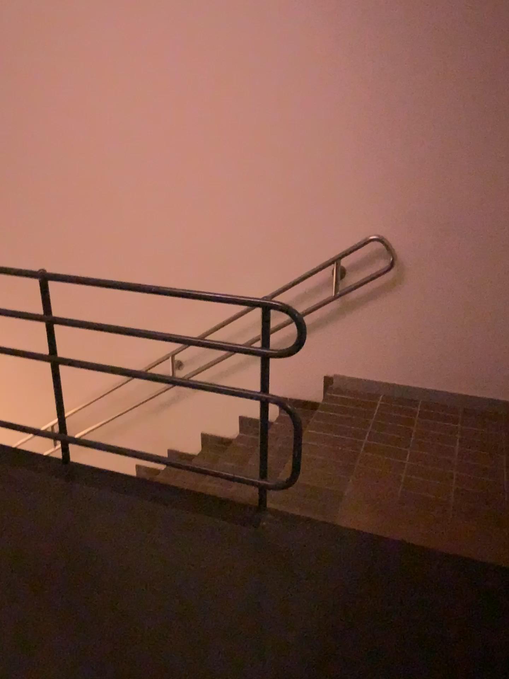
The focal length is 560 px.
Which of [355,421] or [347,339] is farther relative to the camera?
[347,339]

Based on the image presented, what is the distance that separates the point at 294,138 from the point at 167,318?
137cm

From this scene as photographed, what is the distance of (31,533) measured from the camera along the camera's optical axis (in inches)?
83.8

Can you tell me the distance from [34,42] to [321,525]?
2.99 metres

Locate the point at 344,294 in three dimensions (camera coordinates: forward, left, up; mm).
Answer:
(3074, -497, 205)

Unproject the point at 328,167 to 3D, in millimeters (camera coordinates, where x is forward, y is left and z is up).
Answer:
(2848, -380, 832)

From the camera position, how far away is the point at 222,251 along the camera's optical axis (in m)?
3.25

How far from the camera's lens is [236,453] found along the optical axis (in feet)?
10.8

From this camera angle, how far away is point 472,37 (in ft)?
7.99

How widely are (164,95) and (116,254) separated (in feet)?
3.28

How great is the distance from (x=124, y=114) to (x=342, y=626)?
8.96 ft

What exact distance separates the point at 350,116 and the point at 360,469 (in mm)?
1666

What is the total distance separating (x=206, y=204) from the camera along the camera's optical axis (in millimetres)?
3166

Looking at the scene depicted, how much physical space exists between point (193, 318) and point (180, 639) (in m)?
2.10

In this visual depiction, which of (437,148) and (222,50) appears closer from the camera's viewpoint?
(437,148)

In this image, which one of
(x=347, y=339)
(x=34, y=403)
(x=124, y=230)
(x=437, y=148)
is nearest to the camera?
(x=437, y=148)

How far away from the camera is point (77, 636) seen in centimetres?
171

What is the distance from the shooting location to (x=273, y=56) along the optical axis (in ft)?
9.05

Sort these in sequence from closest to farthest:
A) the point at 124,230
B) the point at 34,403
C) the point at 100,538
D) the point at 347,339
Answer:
the point at 100,538, the point at 347,339, the point at 124,230, the point at 34,403

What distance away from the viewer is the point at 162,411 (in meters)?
3.83

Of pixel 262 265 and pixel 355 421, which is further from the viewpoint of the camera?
pixel 262 265

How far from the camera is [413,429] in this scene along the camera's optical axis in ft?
9.28

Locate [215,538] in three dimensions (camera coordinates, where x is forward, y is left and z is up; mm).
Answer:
(2113, 145, -772)
